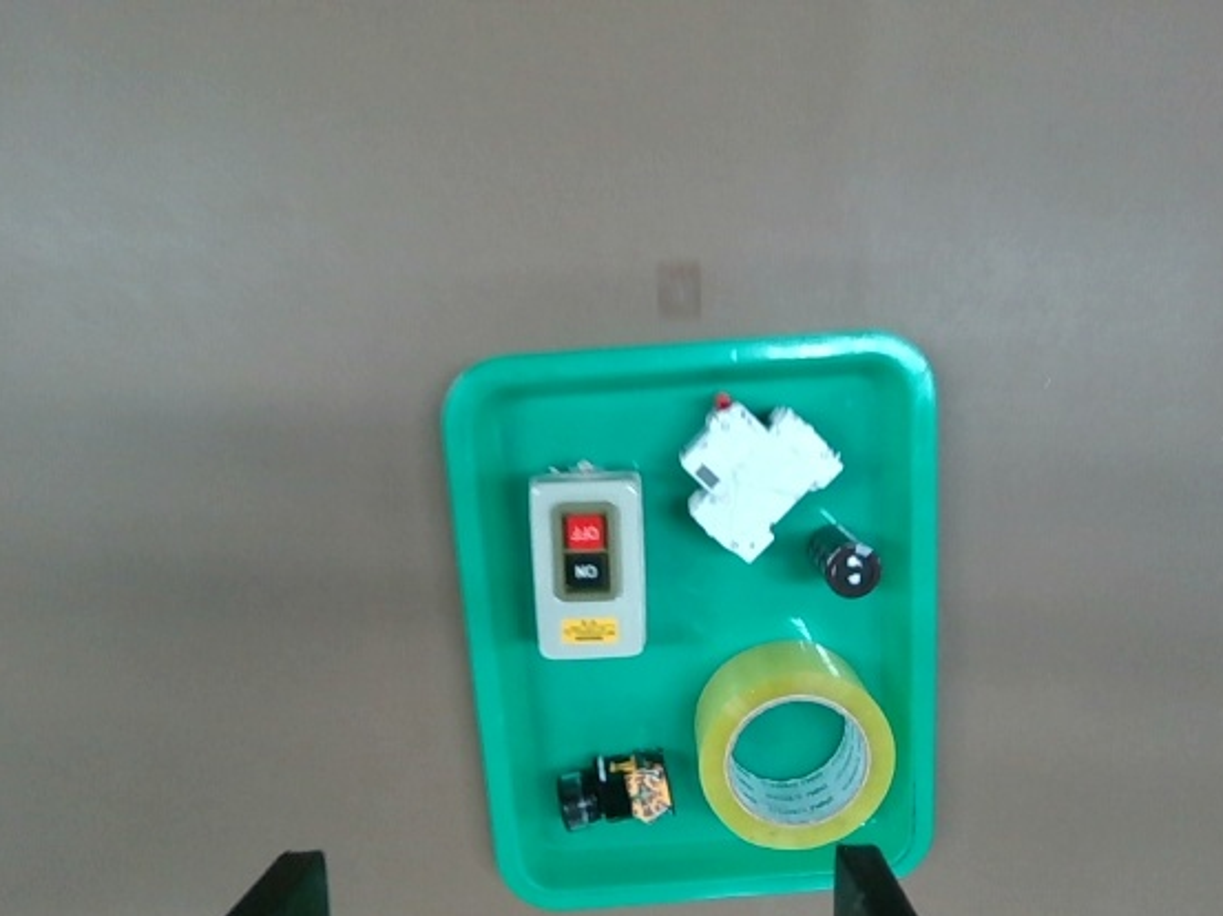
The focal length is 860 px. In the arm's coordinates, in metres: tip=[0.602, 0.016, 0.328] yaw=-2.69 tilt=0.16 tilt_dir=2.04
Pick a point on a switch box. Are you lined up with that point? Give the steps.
Switch box: at (584, 514)
Where the gripper would land: (616, 525)
Offset right in the image ≈ -0.016 m
Offset up in the image ≈ 0.006 m
Image right, in the arm's axes = (cos(yaw), sin(yaw)) = (cos(-2.69), sin(-2.69)) = (-0.900, -0.436)
Image up, in the arm's axes = (-sin(yaw), cos(yaw)) = (0.436, -0.900)
Move = offset right · image right + offset up · image up = -0.016 · (-0.900, -0.436) + 0.006 · (0.436, -0.900) = (0.017, 0.002) m
Goal = tip + move = (0.602, 0.016) + (0.017, 0.002) = (0.619, 0.018) m
Length of the move = √(0.017² + 0.002²) = 0.017 m
Lined up (within 0.02 m)? 0.017 < 0.02, so yes
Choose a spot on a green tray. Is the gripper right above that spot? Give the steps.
Green tray: at (527, 414)
Where the gripper would land: (616, 525)
Offset right in the image ≈ -0.049 m
Offset up in the image ≈ 0.053 m
Image right, in the arm's axes = (cos(yaw), sin(yaw)) = (cos(-2.69), sin(-2.69)) = (-0.900, -0.436)
Image up, in the arm's axes = (-sin(yaw), cos(yaw)) = (0.436, -0.900)
Move = offset right · image right + offset up · image up = -0.049 · (-0.900, -0.436) + 0.053 · (0.436, -0.900) = (0.067, -0.026) m
Goal = tip + move = (0.602, 0.016) + (0.067, -0.026) = (0.669, -0.010) m
Length of the move = √(0.067² + (-0.026)²) = 0.072 m
Lined up (within 0.02 m)? 0.072 ≥ 0.02, so no
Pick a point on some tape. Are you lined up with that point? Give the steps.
Tape: at (812, 808)
Where the gripper would land: (616, 525)
Offset right in the image ≈ 0.109 m
Offset up in the image ≈ -0.176 m
Image right, in the arm's axes = (cos(yaw), sin(yaw)) = (cos(-2.69), sin(-2.69)) = (-0.900, -0.436)
Image up, in the arm's axes = (-sin(yaw), cos(yaw)) = (0.436, -0.900)
Move = offset right · image right + offset up · image up = 0.109 · (-0.900, -0.436) + (-0.176) · (0.436, -0.900) = (-0.175, 0.111) m
Goal = tip + move = (0.602, 0.016) + (-0.175, 0.111) = (0.427, 0.127) m
Length of the move = √((-0.175)² + 0.111²) = 0.207 m
Lined up (within 0.02 m)? 0.207 ≥ 0.02, so no
